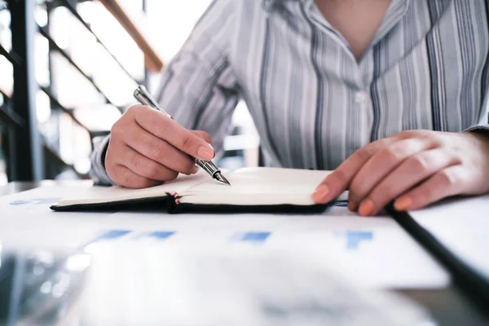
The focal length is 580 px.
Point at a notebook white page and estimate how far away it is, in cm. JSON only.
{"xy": [257, 187], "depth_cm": 49.3}
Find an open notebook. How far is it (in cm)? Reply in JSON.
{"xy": [213, 192], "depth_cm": 46.5}
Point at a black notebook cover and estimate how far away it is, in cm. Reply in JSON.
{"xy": [192, 207], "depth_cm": 46.3}
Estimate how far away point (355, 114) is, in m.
0.70
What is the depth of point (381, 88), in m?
0.69
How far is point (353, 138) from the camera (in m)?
0.70
